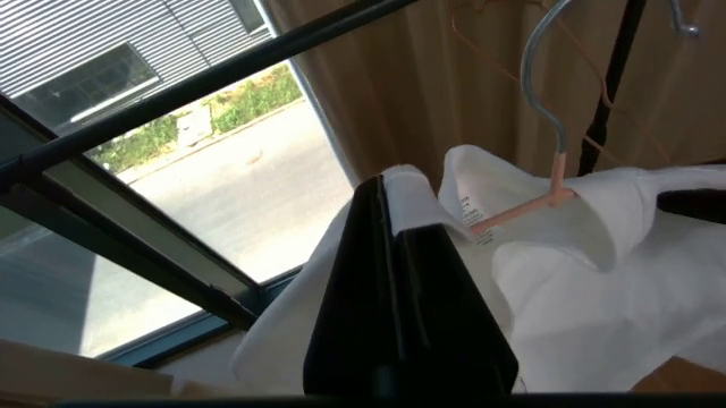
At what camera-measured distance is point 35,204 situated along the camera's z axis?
43.2 cm

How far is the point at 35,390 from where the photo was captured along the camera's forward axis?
0.608 meters

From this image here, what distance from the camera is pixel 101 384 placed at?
2.294ft

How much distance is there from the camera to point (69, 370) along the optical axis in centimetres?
64.8

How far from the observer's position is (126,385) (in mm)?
746

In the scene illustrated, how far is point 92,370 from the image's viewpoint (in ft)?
2.237

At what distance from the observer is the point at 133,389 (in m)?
0.769
